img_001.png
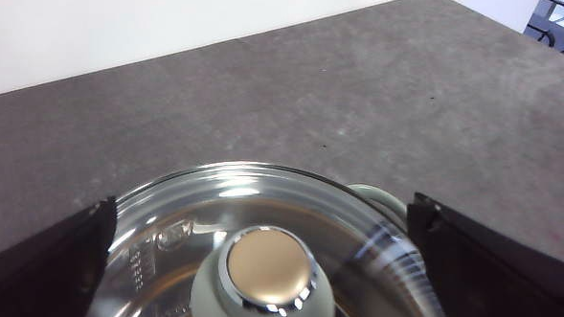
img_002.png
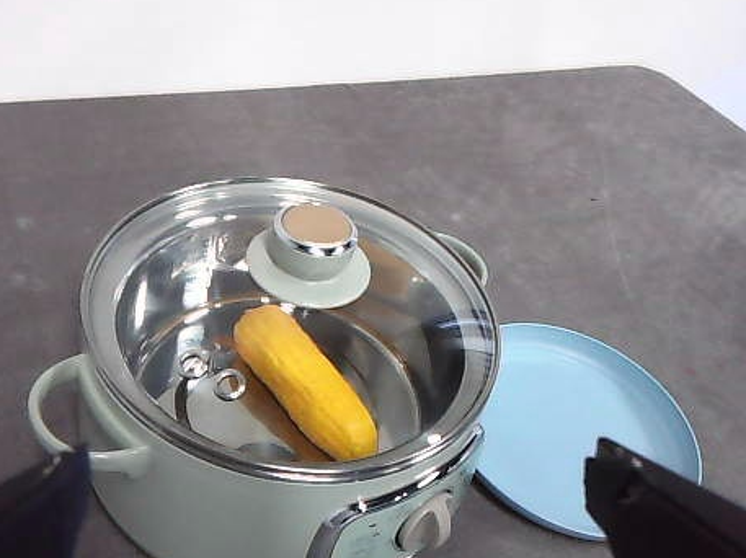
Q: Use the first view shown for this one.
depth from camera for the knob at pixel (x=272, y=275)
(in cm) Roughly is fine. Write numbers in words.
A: twenty centimetres
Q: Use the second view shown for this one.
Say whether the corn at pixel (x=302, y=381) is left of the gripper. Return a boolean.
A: true
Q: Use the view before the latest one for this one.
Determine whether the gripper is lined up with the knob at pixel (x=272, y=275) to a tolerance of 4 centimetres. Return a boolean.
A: false
